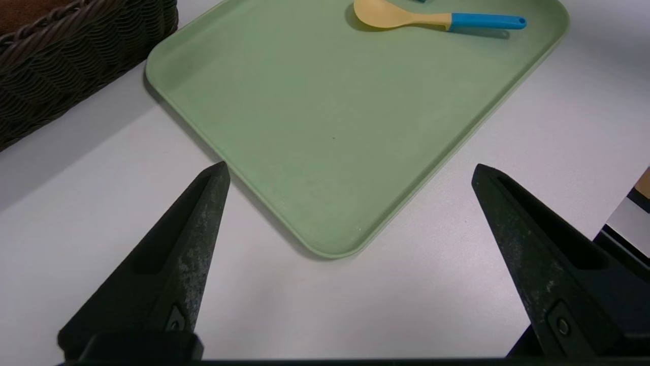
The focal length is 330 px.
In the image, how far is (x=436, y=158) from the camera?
30.3 centimetres

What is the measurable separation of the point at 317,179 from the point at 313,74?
0.109m

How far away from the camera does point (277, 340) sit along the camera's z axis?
0.827ft

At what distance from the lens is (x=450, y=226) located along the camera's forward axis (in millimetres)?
286

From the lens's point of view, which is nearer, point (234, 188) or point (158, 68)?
point (234, 188)

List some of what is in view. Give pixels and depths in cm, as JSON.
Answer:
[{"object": "green tray", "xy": [304, 126], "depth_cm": 30.6}, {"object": "blue-handled spatula", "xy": [436, 18], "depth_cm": 34.0}]

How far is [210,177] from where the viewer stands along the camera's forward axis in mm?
109

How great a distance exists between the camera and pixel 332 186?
0.290 meters

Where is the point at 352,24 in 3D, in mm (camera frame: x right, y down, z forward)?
(30, -169, 344)

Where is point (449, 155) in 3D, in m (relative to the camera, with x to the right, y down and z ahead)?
(0.114, -0.027, 0.299)

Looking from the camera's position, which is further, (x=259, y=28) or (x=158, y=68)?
(x=259, y=28)

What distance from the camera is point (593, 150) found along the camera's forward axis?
0.316 meters

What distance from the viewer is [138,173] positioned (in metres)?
0.287

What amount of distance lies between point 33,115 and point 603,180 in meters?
0.517

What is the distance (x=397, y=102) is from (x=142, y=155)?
24.2cm

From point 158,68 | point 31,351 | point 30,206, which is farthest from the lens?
point 158,68

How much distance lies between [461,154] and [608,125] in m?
0.160

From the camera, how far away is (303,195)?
11.25 inches
